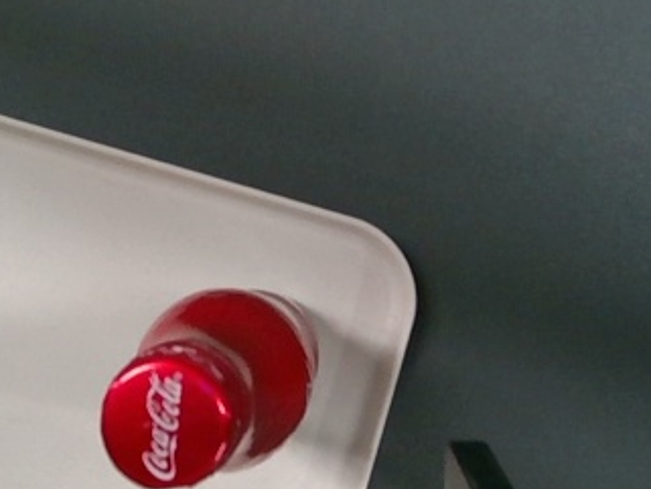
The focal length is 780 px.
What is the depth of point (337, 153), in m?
0.34
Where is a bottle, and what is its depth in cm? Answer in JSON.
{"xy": [213, 390], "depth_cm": 15.3}
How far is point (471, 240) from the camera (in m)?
0.33
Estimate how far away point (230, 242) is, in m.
0.34
